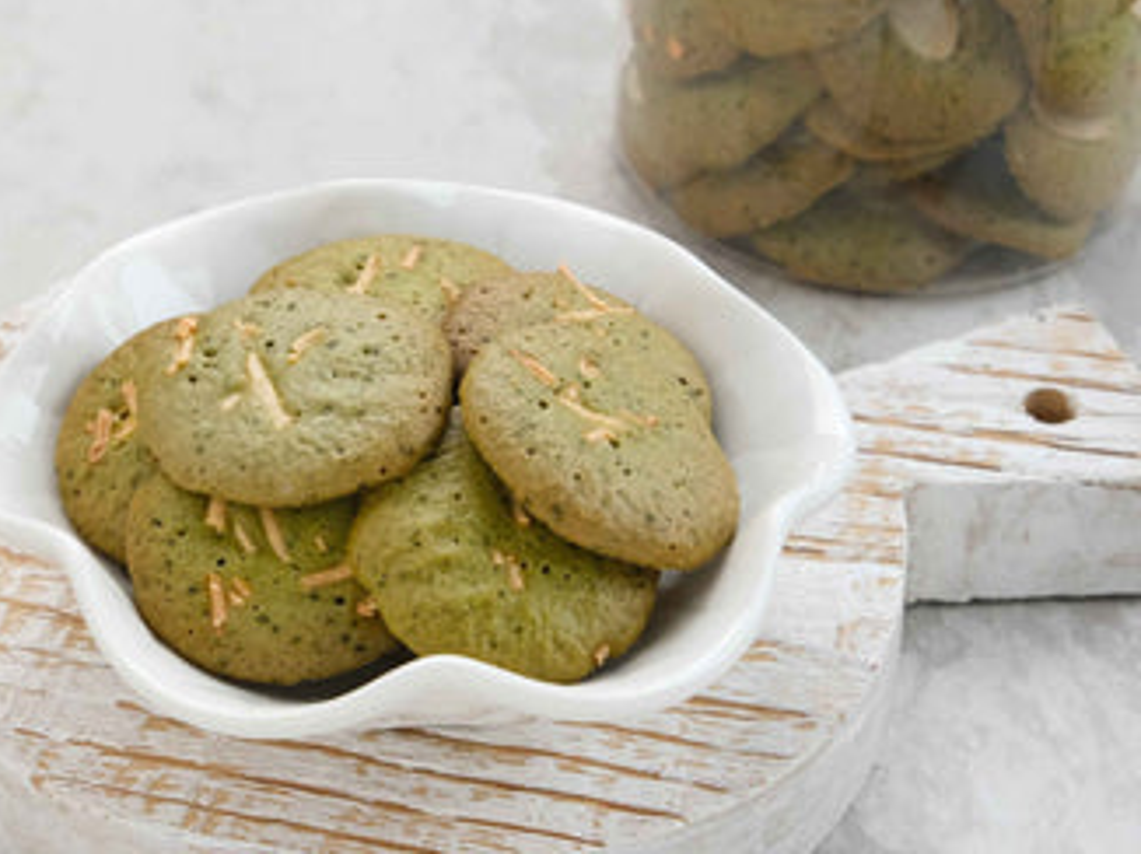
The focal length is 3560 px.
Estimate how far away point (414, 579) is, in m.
0.572
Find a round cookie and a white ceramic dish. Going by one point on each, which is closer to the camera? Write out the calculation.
Round cookie: at (295, 397), depth ~ 58.6 cm
White ceramic dish: at (526, 232), depth ~ 66.0 cm
Depths: 58.6 < 66.0
Closer: round cookie
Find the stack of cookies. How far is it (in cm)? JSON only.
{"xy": [400, 467], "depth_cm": 58.0}
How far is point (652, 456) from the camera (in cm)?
58.4
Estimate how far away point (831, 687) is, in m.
0.610
